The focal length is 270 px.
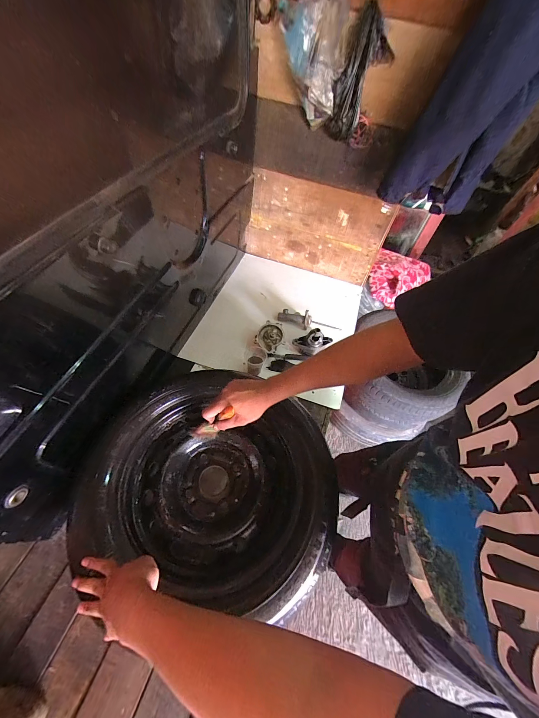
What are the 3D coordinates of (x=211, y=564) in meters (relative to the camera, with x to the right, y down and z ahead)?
(-0.111, 0.395, 0.514)

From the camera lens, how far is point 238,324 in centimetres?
102.0

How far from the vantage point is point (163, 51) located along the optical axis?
2.526ft

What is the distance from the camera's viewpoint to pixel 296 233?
1.10 meters

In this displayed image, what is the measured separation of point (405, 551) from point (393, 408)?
0.82 metres

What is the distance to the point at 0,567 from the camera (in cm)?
57.2

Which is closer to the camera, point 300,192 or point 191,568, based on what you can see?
point 191,568

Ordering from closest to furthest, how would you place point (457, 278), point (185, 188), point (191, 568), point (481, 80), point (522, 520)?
point (522, 520)
point (457, 278)
point (191, 568)
point (481, 80)
point (185, 188)

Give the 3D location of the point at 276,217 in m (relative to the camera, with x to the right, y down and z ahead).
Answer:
(0.025, -0.568, 1.074)

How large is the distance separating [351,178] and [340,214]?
0.389 ft

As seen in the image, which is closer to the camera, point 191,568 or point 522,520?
point 522,520

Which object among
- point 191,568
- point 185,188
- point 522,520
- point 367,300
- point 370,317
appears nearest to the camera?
point 522,520

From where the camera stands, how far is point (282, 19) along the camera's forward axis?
25.46 inches

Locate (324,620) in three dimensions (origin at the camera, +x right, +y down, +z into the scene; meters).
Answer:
(0.213, 1.025, 1.051)

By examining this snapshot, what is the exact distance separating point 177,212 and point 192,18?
0.59 metres

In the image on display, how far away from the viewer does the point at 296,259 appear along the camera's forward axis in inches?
46.95

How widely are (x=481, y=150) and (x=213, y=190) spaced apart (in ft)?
2.79

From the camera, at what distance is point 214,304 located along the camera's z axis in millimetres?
1036

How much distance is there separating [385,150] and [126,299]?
101.3 centimetres

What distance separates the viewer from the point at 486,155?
69.7 cm

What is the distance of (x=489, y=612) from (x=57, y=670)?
0.75 m

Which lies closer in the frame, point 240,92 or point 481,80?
point 481,80

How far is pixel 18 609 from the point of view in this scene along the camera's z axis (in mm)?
534
